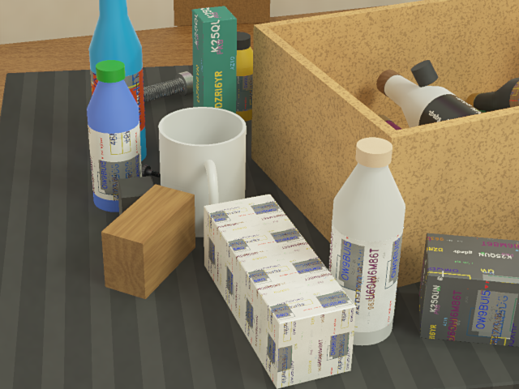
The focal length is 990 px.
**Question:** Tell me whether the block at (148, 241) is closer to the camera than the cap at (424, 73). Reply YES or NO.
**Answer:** YES.

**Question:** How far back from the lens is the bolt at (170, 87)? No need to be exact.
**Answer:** 52 inches.

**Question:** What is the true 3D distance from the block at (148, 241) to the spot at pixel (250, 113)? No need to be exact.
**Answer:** 16 inches.

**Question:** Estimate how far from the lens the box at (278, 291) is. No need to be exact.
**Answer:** 33 inches.

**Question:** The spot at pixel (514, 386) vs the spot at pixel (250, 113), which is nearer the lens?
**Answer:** The spot at pixel (514, 386).

